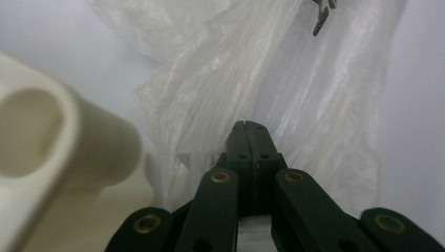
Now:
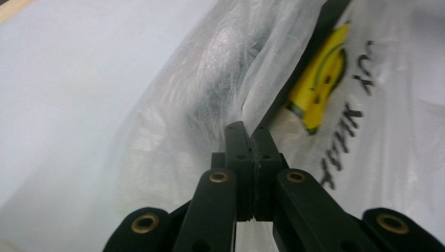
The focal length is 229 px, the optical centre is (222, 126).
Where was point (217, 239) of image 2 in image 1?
on the gripper
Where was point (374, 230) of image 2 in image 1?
on the gripper
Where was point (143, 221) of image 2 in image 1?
on the gripper
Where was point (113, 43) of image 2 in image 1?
out of view
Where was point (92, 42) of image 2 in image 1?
out of view
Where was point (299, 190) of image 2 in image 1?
on the gripper
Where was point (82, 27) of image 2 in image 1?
out of view
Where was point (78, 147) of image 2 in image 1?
out of view
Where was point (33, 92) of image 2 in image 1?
out of view
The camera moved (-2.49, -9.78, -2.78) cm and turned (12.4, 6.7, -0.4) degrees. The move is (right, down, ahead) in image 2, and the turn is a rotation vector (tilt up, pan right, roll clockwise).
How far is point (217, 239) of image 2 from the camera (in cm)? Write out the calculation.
Same point in image 1: it moves with the camera, so can't triangulate
Estimated depth ≈ 5.0 cm
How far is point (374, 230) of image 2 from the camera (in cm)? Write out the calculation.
Same point in image 1: it moves with the camera, so can't triangulate
Estimated depth ≈ 5.6 cm
